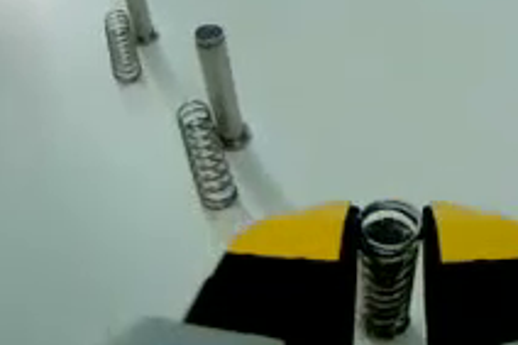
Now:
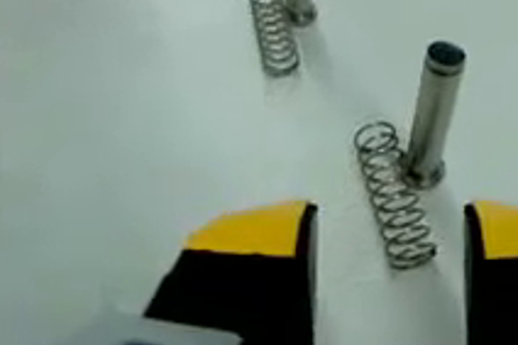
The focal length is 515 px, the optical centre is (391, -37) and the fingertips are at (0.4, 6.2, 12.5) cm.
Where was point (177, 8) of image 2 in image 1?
[55, 41]
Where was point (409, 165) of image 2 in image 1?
[220, 132]
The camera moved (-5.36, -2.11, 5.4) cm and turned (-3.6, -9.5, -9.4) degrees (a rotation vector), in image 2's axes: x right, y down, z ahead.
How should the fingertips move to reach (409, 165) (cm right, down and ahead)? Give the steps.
In image 1: (220, 132)
Lens distortion: too large to triangulate
Estimated depth ≈ 16.5 cm
Right of the camera ≈ 0.6 cm
Down from the camera ≈ 6.8 cm
Offset = (right, down, depth) - fingertips = (0.6, 6.8, 16.5) - (0.4, 6.2, 12.5) = (0.2, 0.6, 4.0) cm
Would closing now pinch that exact spot? no
